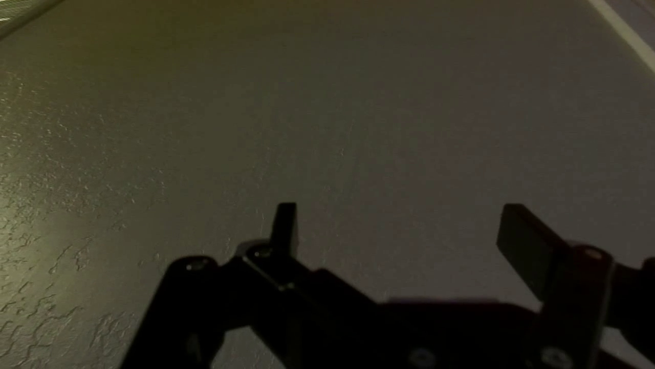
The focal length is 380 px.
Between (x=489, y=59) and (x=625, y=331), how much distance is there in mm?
423

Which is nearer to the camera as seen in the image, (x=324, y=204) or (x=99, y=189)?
(x=324, y=204)

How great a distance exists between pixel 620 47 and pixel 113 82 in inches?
28.53

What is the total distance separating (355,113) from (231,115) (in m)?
0.166

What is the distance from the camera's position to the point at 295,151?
41.4 cm

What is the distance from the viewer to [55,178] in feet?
1.529

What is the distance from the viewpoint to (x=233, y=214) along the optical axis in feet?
1.200

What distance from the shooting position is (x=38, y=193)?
45.1 cm

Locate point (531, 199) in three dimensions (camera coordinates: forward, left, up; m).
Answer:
(0.312, -0.168, -0.011)

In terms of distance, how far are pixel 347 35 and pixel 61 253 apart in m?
0.476

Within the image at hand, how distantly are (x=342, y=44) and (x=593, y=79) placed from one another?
32.7 cm

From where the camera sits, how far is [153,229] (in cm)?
37.4

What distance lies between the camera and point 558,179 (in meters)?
0.321

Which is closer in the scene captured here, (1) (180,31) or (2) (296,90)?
(2) (296,90)

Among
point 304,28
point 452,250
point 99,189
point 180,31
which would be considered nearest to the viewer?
point 452,250

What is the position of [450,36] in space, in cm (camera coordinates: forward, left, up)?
(52.8, -17.1, 20.9)

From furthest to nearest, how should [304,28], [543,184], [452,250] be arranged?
[304,28], [543,184], [452,250]

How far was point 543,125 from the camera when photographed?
1.218 ft

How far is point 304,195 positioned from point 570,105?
0.288m

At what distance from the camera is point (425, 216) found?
1.046 ft

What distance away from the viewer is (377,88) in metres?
0.468

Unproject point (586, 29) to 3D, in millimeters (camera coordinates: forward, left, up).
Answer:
(483, -330, 201)

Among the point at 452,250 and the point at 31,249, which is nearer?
the point at 452,250
